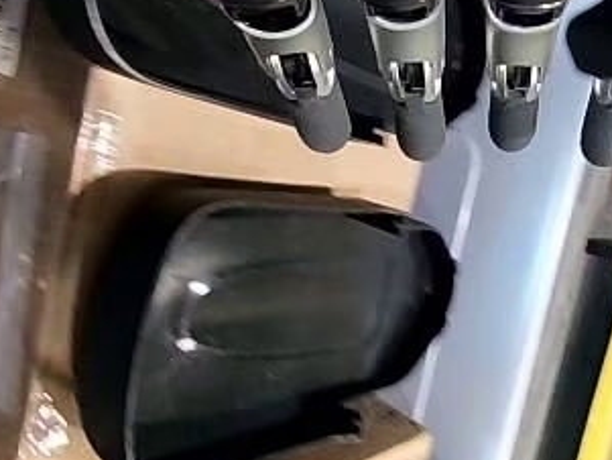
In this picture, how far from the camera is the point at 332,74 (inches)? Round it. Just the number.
6
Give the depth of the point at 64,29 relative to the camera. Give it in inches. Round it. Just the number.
10
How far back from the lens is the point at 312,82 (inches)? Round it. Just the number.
6
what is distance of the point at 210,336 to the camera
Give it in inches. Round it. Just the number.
14
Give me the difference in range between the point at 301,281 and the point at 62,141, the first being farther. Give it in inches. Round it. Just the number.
4
